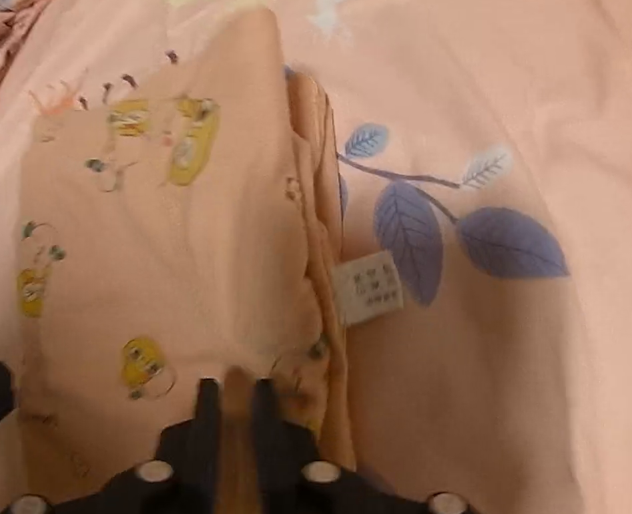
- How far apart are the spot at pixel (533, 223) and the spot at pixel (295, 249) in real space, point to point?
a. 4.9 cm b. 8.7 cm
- b
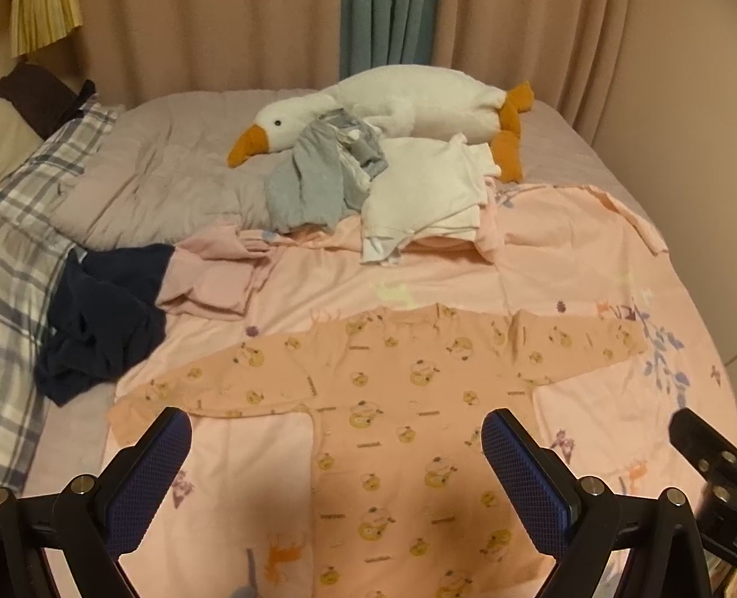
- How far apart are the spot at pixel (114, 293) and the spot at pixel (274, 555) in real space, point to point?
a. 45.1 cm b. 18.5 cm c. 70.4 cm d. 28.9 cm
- a
